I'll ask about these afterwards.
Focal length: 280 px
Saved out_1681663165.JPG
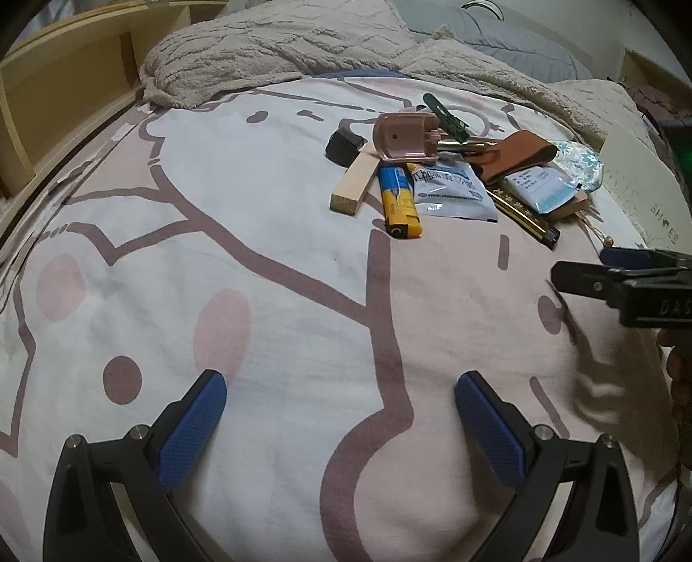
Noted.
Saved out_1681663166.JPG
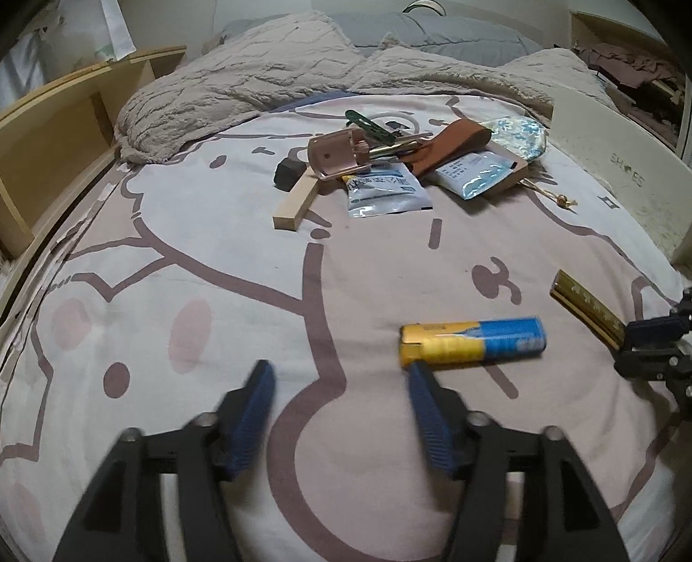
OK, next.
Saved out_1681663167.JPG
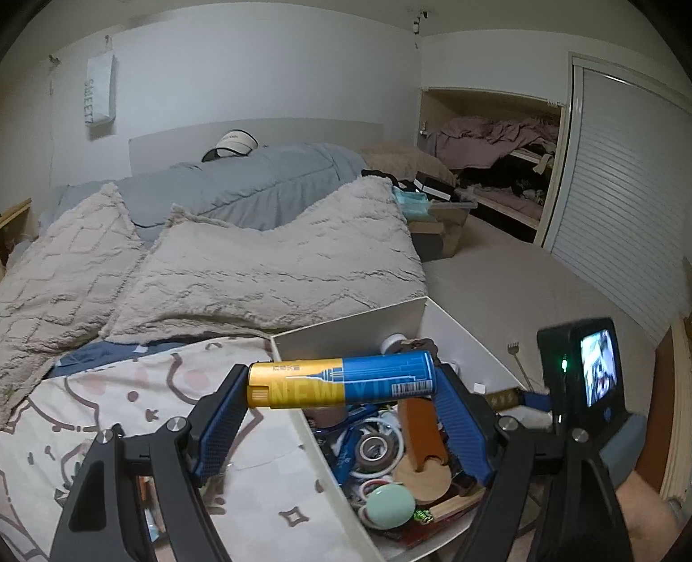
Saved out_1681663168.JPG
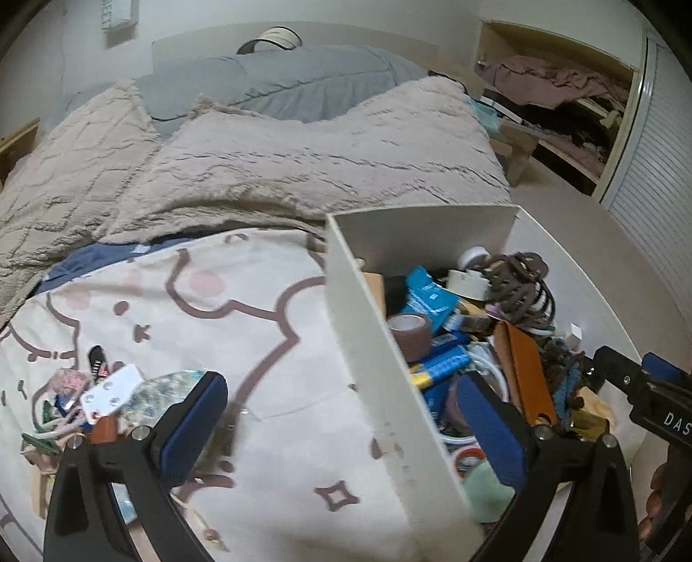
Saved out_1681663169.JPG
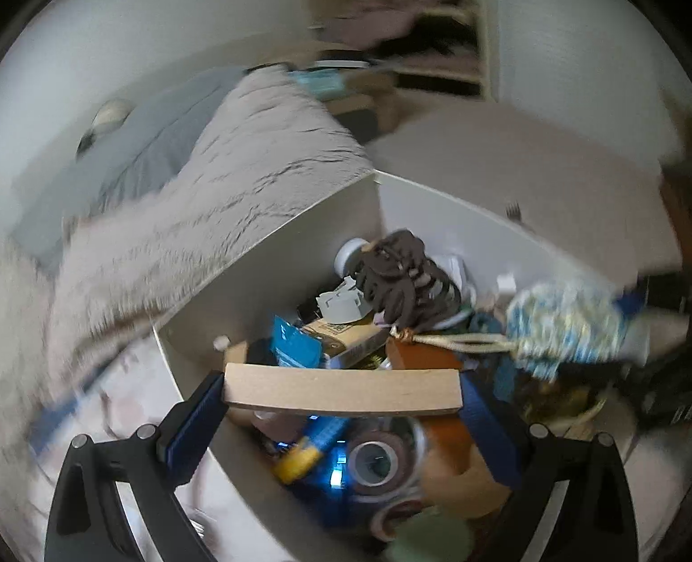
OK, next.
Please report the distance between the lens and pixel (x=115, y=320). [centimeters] 26.1
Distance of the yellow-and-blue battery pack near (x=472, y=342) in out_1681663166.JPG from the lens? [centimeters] 11.8
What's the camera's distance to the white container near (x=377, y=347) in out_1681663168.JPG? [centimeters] 17.2
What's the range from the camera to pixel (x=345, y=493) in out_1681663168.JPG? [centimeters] 17.3
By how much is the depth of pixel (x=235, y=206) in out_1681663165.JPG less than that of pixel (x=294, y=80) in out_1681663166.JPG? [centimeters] 32.3
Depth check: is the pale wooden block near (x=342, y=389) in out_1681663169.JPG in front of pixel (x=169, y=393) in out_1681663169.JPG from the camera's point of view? Yep.
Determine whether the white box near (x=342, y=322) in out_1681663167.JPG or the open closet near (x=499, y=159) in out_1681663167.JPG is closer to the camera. white box
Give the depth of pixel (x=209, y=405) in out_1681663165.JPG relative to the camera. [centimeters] 8.2
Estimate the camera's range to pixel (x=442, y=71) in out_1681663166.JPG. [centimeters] 41.8
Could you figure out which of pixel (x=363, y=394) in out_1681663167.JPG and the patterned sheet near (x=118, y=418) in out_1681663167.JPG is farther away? patterned sheet near (x=118, y=418) in out_1681663167.JPG
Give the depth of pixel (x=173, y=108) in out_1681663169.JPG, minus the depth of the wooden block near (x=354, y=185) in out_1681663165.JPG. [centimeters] 33.0
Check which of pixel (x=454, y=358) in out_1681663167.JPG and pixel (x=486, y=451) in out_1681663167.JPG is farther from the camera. pixel (x=454, y=358) in out_1681663167.JPG
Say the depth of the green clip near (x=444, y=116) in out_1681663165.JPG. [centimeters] 18.5
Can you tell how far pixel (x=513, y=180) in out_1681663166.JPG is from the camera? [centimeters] 20.9
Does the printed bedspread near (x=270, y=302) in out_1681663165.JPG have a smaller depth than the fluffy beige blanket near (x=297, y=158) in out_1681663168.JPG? Yep.
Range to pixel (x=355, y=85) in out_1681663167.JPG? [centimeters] 106.9
